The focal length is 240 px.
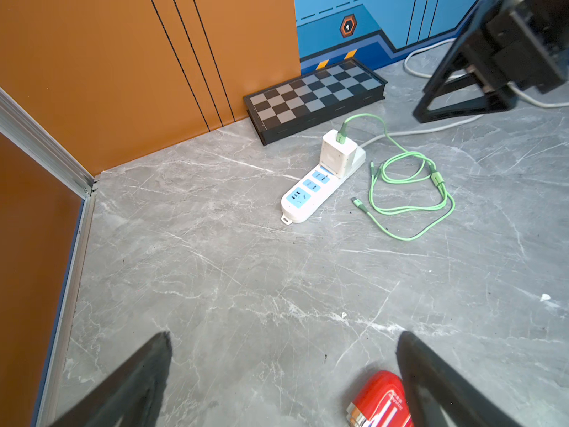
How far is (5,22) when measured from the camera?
389 mm

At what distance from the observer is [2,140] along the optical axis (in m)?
0.448

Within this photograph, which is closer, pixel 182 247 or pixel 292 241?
pixel 292 241

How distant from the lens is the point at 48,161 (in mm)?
522

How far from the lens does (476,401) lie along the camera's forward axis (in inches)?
2.54

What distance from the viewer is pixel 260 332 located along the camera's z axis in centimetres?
33.0

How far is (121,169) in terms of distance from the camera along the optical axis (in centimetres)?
58.1

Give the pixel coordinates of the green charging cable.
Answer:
(436,180)

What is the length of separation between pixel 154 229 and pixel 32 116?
0.343 m

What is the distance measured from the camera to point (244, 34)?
0.519 metres

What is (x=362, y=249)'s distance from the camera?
1.219 ft

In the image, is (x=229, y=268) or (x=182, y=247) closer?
(x=229, y=268)

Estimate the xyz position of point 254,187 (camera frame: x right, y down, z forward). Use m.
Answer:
(-0.061, -0.049, 0.480)

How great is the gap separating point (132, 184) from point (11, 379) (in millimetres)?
348

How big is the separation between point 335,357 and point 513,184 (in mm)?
390

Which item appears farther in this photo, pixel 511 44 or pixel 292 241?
pixel 292 241

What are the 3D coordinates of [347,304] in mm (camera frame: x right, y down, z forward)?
(87, 117, 331)

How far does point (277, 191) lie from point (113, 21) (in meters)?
0.416
